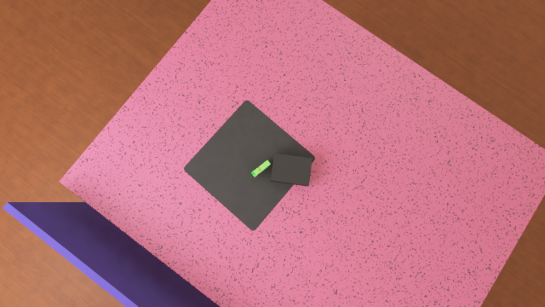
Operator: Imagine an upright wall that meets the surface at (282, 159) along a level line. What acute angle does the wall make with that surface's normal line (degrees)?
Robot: 0
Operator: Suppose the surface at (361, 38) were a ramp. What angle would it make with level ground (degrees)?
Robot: 0
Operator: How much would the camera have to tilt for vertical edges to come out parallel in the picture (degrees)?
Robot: 81
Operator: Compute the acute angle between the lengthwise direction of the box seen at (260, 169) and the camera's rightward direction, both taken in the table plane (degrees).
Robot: 39
